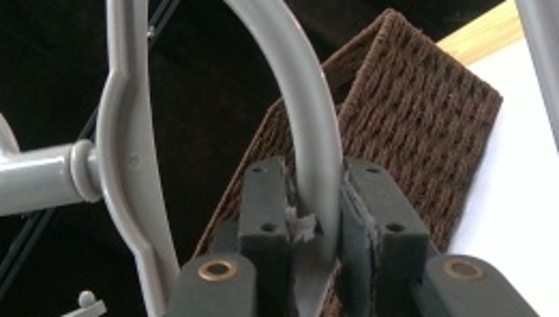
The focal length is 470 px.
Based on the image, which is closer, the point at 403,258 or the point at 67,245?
the point at 403,258

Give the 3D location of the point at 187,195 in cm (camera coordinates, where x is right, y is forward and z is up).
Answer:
(-21.4, 108.0, -8.7)

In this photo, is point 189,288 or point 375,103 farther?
point 375,103

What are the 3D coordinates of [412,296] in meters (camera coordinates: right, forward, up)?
(0.021, 0.072, -0.022)

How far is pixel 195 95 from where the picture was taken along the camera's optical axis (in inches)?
43.08

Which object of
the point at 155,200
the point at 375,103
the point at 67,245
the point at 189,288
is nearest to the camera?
the point at 189,288

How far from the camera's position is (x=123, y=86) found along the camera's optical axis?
0.396 ft

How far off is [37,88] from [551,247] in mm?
1026

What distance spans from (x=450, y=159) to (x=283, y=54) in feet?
0.89

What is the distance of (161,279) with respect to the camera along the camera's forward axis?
4.44 inches

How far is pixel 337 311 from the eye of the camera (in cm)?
29.2

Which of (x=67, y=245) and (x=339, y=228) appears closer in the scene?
(x=339, y=228)

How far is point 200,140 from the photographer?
1096mm

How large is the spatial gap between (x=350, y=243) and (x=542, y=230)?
0.762ft

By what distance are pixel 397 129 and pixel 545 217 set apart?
10.8 cm

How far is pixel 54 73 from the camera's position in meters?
1.01

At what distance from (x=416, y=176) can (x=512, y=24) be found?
0.19 meters

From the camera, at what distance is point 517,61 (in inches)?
14.76

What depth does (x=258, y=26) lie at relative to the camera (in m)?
0.10

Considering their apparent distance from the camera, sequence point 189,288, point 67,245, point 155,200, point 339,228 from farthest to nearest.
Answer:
1. point 67,245
2. point 155,200
3. point 339,228
4. point 189,288

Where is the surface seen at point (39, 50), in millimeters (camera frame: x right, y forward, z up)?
(-523, 1009, 236)

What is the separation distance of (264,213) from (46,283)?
104.7cm

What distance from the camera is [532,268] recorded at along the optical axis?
26.3 cm
